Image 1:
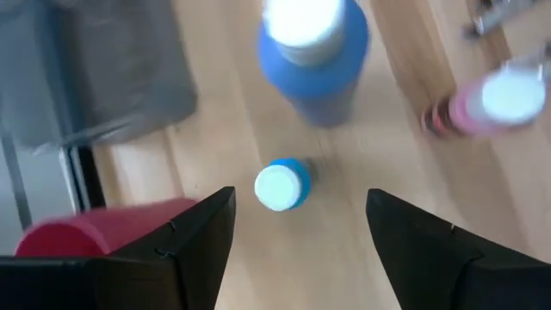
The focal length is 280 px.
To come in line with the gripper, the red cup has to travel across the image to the right.
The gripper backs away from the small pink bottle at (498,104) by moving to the left.
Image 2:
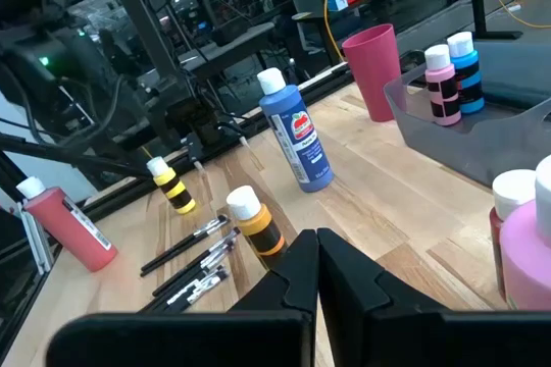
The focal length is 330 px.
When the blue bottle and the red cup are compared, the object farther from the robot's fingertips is the red cup.
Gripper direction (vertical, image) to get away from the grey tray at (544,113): down.
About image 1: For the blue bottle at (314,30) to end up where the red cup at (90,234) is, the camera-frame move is 11.7 centimeters to the left, 8.5 centimeters down and 6.4 centimeters forward.
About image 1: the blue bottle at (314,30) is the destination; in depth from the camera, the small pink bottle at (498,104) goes closer
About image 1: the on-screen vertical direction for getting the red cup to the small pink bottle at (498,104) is up
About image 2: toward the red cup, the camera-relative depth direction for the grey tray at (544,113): farther
